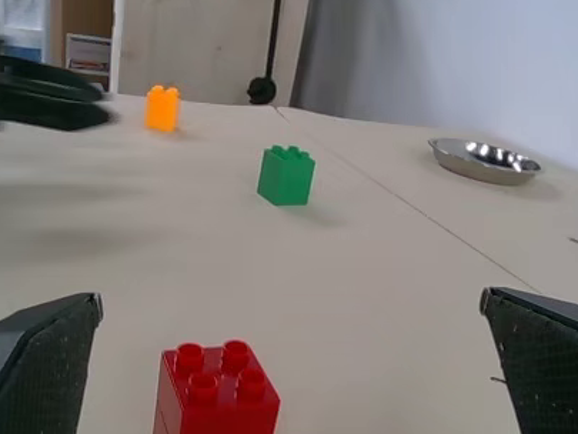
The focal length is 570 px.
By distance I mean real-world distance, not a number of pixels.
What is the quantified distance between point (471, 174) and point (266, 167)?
308 millimetres

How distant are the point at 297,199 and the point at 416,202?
0.441 ft

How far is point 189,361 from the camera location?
6.81 inches

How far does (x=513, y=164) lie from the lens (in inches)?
28.56

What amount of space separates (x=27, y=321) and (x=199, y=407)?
0.092m

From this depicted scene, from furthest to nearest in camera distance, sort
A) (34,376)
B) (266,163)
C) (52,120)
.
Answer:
(266,163)
(52,120)
(34,376)

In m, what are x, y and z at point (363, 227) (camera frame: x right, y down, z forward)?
(0.060, 0.009, 0.461)

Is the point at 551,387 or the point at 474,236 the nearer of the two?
the point at 551,387

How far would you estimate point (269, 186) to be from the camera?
0.472m

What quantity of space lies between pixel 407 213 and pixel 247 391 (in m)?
0.366

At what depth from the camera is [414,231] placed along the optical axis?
469 millimetres

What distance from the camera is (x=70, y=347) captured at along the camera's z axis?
0.088 meters

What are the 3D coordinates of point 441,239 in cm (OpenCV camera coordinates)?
(12.4, 1.9, 46.4)

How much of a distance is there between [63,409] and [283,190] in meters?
0.384

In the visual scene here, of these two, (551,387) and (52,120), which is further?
(52,120)

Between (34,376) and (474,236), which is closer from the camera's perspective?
(34,376)

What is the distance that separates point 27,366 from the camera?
0.231 ft

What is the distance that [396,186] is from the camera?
0.591 meters

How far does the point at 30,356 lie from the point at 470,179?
65.0 cm

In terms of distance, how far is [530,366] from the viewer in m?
0.088

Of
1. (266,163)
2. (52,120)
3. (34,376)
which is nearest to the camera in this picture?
(34,376)

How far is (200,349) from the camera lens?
0.588 feet

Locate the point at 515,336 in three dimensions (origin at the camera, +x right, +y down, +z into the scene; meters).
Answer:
(0.038, 0.020, 0.094)
